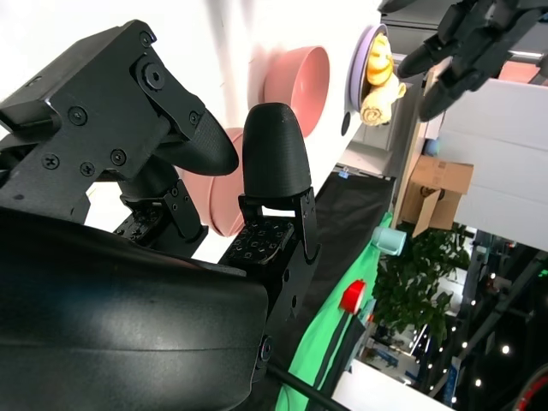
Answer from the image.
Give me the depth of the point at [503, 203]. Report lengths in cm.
198.8 cm.
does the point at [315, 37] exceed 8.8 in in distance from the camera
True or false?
True.
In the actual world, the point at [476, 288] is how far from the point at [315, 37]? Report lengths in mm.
4883 mm.
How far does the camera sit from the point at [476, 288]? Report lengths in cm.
445.4 cm.
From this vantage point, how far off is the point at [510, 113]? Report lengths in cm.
172.0 cm.
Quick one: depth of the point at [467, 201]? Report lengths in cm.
209.5 cm.
